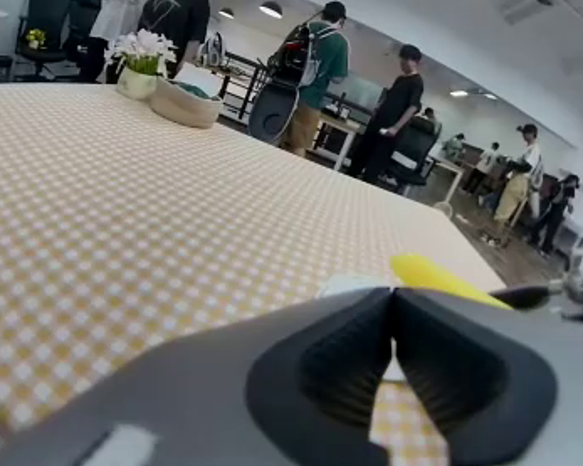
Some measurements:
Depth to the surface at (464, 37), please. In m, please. 2.300 meters
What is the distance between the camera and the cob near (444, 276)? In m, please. 0.210 meters
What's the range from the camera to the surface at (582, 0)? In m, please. 0.756 meters
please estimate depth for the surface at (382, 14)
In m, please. 2.477 meters
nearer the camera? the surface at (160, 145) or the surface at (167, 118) the surface at (160, 145)
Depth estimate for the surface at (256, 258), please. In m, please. 0.335 meters
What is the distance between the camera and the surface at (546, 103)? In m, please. 2.346 meters
